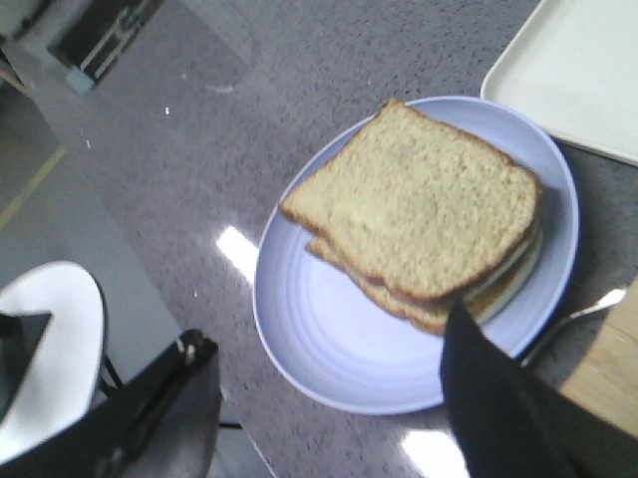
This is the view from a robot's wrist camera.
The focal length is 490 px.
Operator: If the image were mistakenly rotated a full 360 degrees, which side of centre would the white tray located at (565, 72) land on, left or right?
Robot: Right
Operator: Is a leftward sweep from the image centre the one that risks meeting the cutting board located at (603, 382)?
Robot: No
